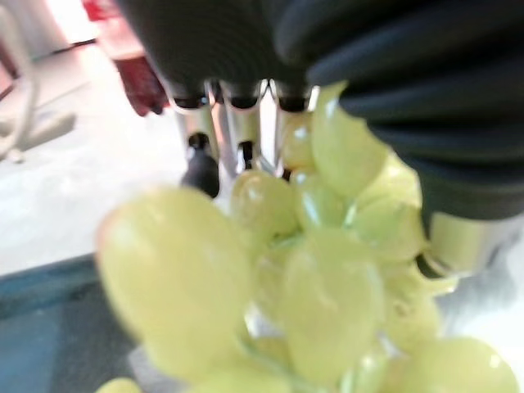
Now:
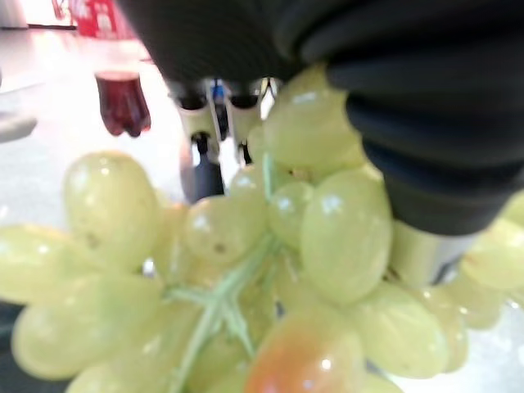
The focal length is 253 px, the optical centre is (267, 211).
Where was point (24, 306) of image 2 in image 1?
[64, 266]
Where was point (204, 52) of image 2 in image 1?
on the gripper
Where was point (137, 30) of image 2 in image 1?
on the gripper
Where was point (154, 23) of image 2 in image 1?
on the gripper
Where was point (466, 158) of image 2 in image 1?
on the gripper
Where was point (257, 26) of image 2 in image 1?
on the gripper
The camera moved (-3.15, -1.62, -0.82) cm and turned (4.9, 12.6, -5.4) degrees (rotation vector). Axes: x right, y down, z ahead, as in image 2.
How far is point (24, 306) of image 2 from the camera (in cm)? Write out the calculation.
Match in image 1: (64, 266)
Lens distortion: small
Corrected for the turn = (64, 266) rotated by (-4.9, -12.6, 5.4) degrees = (-63, 278)
Parallax in x = -63 - 24 = -87 px
Pixels from centre = -63 - 267 = -330 px
Depth = (focal length · move right - pixels from centre · move ahead) / parallax = (253 · (-3.15) - (-330) · (-0.82)) / (-87) = (-796.95 - 270.6) / (-87) = -1067.55 / (-87) = 12.3 cm
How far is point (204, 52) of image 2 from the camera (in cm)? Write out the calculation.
Match in image 1: it moves with the camera, so can't triangulate
Estimated depth ≈ 7.4 cm
